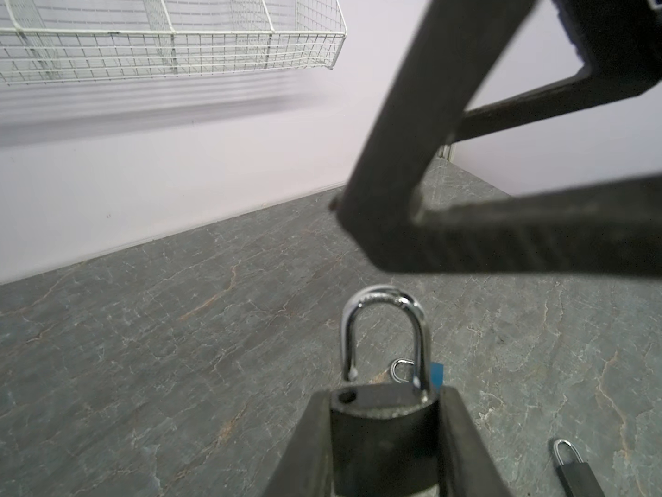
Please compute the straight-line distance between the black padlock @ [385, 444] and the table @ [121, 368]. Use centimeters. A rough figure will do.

It comes to 42 centimeters.

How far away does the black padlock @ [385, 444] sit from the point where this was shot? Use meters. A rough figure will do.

It's 0.09 meters away.

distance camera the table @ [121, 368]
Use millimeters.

Depth: 414 millimeters.

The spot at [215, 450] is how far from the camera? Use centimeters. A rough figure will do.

Looks like 34 centimeters.

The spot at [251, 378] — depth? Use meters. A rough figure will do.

0.39 meters or so.

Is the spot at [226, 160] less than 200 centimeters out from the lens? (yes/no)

Yes.

